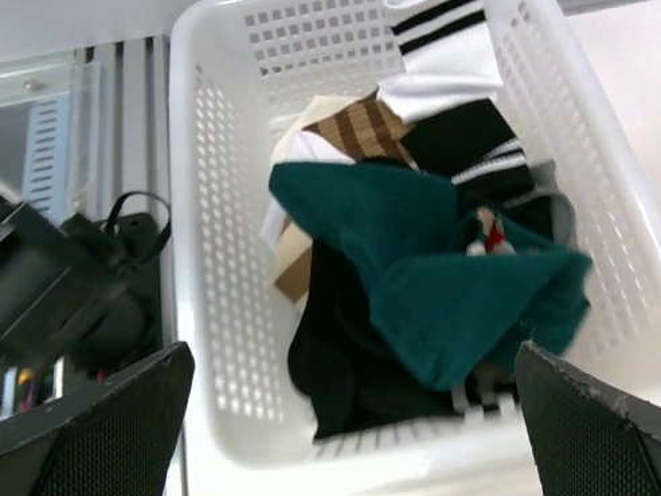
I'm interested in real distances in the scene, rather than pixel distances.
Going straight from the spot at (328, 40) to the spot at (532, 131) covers 17.5 cm.
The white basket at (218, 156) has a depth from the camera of 37.9 cm.
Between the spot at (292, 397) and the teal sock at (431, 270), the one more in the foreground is the teal sock at (431, 270).
